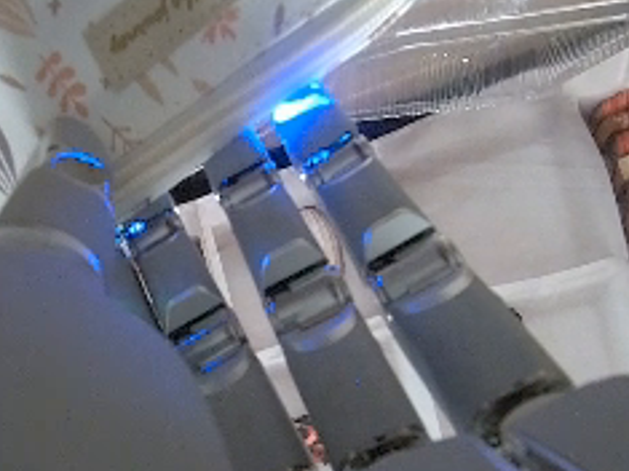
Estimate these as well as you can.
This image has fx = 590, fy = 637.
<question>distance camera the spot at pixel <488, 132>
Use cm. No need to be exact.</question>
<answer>69 cm</answer>
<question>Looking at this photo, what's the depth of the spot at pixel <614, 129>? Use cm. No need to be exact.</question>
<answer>72 cm</answer>
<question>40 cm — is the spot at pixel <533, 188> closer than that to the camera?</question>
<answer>No</answer>
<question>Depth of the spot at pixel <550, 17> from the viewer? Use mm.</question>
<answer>312 mm</answer>
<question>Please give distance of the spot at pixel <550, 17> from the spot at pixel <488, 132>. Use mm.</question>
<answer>388 mm</answer>
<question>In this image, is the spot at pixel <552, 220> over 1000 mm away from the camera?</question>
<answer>No</answer>
